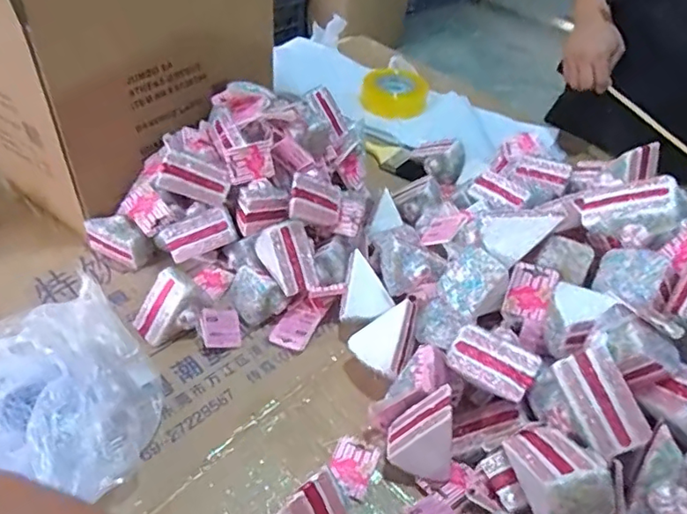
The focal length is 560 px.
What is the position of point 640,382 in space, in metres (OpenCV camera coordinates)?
(0.264, 0.112, 0.498)

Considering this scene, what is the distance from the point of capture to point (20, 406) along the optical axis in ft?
1.868

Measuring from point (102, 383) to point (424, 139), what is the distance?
2.440 ft

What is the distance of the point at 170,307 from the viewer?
0.666 meters

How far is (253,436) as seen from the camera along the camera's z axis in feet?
1.981

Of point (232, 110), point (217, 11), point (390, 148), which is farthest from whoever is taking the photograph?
point (390, 148)

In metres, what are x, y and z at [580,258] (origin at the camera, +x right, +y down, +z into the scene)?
(0.255, 0.001, 0.602)

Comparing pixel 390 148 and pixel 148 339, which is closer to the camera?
pixel 148 339

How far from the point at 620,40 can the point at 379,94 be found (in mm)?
429

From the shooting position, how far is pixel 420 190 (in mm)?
855

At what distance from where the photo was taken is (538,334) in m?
0.603

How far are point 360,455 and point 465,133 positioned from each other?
0.731 m

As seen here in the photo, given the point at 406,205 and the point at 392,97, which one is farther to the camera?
the point at 392,97

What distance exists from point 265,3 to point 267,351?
55.1 cm

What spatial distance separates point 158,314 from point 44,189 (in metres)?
0.254

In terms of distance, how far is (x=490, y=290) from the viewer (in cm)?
58.2

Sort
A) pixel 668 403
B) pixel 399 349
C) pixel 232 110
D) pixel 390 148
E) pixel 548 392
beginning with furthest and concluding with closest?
pixel 390 148, pixel 232 110, pixel 399 349, pixel 548 392, pixel 668 403

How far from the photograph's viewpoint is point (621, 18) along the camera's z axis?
941mm

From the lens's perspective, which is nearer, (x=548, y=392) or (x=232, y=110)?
(x=548, y=392)

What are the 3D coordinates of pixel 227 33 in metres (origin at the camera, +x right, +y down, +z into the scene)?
(-0.183, -0.355, 0.885)

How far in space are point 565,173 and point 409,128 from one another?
325mm

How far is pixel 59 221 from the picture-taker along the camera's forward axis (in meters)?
0.801

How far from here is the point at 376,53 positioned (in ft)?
4.298
